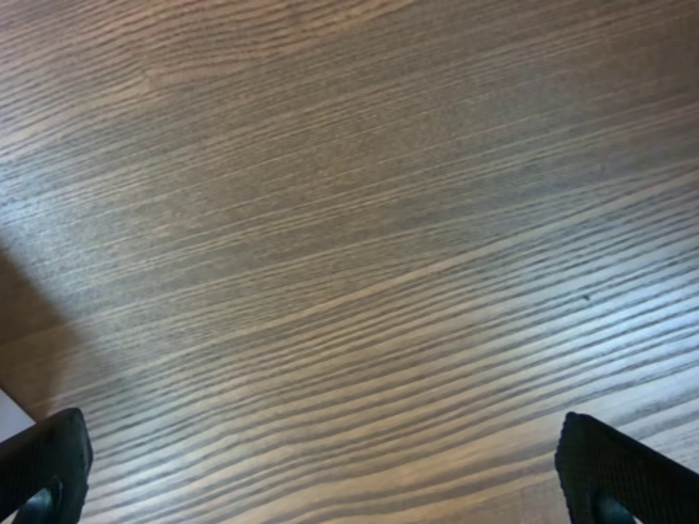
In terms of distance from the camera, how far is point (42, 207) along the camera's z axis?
0.222 metres

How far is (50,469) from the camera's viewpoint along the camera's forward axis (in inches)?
3.10

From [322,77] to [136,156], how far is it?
0.096 metres

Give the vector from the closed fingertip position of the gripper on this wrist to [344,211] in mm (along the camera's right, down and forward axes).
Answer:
(2, -59, 141)

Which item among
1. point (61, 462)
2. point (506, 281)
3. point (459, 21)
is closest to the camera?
point (61, 462)

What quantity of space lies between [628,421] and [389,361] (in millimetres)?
145

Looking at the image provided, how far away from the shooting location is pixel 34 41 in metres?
0.206

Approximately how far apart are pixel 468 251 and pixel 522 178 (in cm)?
4.5

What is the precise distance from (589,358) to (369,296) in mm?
128

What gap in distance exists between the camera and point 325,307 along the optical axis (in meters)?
0.246

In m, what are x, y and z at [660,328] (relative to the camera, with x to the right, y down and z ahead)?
(0.170, 0.036, 0.265)

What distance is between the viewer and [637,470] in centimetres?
7.4

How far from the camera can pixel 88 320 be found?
23.6 cm

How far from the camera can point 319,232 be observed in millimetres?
237

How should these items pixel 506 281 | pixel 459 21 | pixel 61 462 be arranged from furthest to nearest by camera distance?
pixel 506 281
pixel 459 21
pixel 61 462

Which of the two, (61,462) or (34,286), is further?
(34,286)

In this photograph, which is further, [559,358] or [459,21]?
[559,358]

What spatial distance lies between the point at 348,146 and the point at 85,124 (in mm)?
125

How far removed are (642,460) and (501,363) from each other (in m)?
0.193

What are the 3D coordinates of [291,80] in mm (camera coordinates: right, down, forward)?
(-27, -85, 220)

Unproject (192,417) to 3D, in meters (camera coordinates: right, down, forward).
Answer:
(-0.085, 0.084, 0.253)

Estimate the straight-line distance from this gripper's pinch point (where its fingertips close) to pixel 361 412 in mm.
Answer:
173

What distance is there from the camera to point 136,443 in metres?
0.253

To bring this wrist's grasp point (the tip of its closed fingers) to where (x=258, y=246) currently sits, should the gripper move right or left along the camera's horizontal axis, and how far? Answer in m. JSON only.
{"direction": "left", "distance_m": 0.041}

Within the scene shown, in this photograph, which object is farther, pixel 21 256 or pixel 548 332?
pixel 548 332

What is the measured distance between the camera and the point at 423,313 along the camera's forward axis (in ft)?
0.824

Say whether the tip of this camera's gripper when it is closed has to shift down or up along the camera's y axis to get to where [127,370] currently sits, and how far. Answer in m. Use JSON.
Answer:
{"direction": "down", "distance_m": 0.023}
